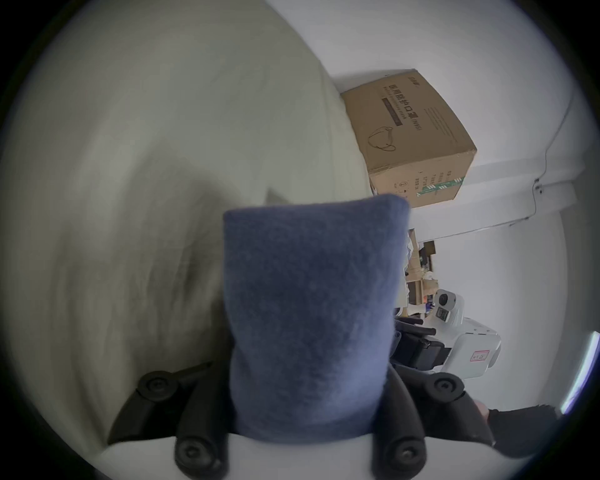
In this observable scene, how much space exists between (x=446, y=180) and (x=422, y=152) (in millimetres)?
249

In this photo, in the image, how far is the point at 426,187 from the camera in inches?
27.55

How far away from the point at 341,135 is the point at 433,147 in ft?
1.474

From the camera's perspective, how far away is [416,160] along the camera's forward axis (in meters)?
0.536

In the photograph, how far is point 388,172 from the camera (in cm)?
61.6

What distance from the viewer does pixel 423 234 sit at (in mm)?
2576

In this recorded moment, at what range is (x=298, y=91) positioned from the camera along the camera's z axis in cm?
18.2

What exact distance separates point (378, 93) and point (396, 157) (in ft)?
1.443

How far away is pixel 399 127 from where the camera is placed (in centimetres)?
58.1

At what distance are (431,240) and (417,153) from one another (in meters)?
2.692

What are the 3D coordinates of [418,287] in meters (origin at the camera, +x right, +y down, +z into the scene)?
(1.446, 0.578, 1.815)

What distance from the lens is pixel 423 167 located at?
55.3cm

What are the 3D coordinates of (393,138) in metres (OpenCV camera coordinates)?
(0.386, -0.426, 0.593)

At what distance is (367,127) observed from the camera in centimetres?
66.4

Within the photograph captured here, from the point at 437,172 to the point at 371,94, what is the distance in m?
0.527

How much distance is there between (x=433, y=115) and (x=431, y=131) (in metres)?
0.102

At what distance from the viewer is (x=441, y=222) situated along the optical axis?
243.3 centimetres

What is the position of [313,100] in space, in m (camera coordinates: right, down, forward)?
(0.021, -0.231, 0.233)
